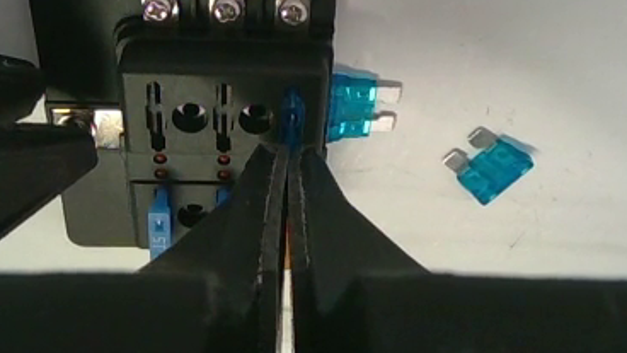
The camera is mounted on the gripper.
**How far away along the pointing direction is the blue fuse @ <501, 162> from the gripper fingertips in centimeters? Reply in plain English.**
I'd say 1.8 cm.

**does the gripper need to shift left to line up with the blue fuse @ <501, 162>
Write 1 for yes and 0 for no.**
0

